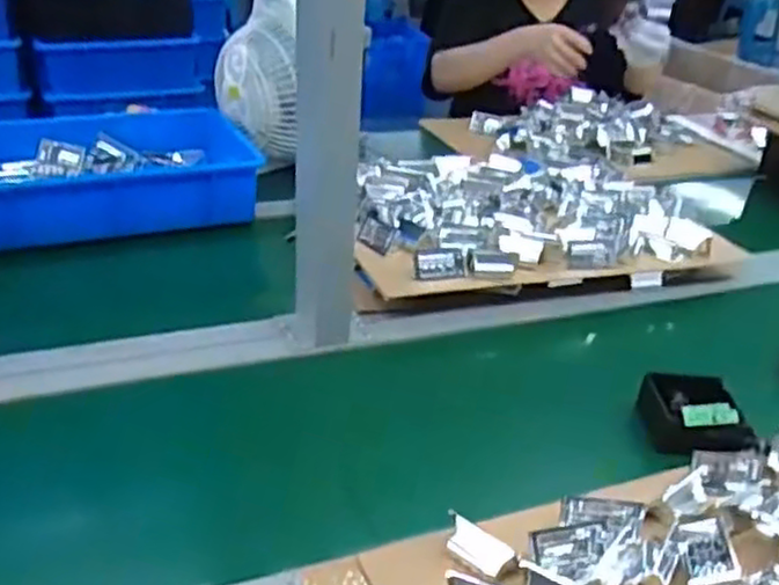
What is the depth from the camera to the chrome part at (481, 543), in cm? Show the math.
Edges: (451, 518), (518, 561)
Physical span across the view ≈ 6.1 cm
Span in pixels = √((518 - 451)² + (561 - 518)²) = 80 px
Focal length ≈ 800 px
Depth = focal length × physical span / span in pixels = 800 × 6.1 / 80 = 61.0 cm
